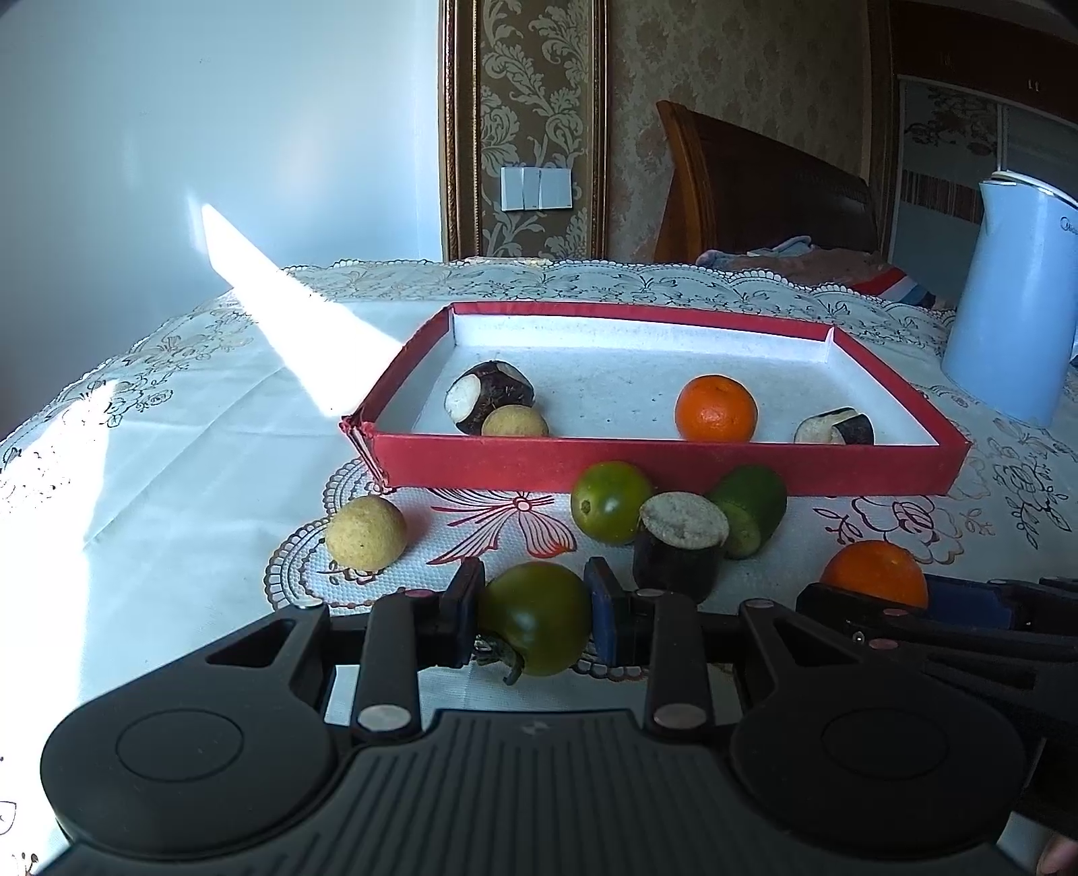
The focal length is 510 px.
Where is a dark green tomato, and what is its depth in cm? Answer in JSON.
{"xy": [535, 617], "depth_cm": 12.2}
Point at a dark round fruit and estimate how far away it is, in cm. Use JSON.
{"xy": [490, 396], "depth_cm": 23.7}
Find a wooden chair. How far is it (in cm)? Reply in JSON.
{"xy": [761, 196], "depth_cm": 129.7}
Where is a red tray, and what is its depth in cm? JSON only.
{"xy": [659, 462], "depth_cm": 20.6}
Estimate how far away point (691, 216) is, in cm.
113.7
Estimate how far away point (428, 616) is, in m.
0.102
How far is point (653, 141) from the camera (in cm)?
110.8
